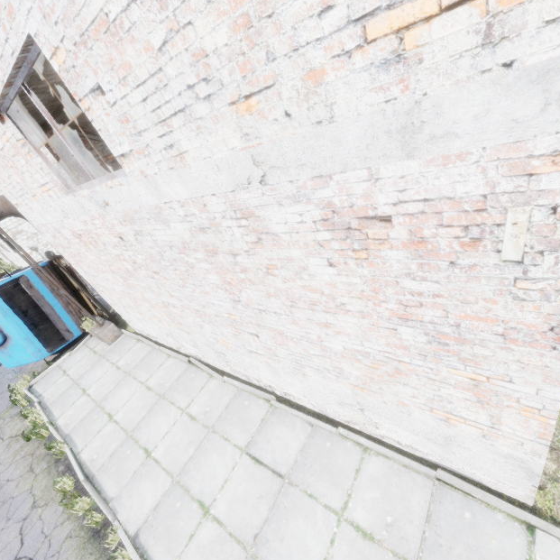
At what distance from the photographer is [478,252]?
5.81 feet

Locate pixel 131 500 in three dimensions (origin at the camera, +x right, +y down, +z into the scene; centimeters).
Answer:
(-276, 409, 543)

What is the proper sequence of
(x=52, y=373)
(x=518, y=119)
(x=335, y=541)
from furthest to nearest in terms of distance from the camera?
(x=52, y=373)
(x=335, y=541)
(x=518, y=119)

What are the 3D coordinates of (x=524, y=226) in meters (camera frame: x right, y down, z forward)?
(1.32, -0.29, 1.54)

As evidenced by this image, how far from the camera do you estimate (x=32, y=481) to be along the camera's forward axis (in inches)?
268

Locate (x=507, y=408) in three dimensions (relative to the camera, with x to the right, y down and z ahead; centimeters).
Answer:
(202, 114, 256)

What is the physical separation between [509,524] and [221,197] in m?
4.97

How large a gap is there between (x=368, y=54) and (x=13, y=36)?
363 centimetres

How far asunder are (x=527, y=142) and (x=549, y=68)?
0.28 metres

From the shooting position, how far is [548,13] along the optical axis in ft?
3.41

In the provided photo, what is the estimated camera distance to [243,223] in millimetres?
2849

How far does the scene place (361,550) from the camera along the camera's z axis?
3.75 metres

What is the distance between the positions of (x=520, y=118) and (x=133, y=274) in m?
6.19

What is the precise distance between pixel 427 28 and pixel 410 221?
0.98m

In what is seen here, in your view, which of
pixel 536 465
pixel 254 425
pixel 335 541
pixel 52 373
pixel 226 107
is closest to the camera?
pixel 226 107

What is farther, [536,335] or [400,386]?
[400,386]

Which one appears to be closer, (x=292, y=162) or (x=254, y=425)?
(x=292, y=162)

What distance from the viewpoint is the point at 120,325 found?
1115 cm

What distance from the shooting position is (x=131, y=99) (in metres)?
2.54

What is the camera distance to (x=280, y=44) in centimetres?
160

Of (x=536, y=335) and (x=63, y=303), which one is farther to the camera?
(x=63, y=303)

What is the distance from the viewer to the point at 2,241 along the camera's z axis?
956 inches

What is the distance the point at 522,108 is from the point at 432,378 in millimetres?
2407
